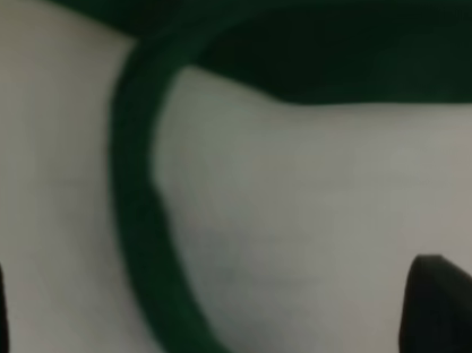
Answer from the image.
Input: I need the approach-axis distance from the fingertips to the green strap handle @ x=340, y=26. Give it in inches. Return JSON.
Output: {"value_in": 4.5}
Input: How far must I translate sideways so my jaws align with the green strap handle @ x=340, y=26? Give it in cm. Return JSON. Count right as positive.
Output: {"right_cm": 4.7}
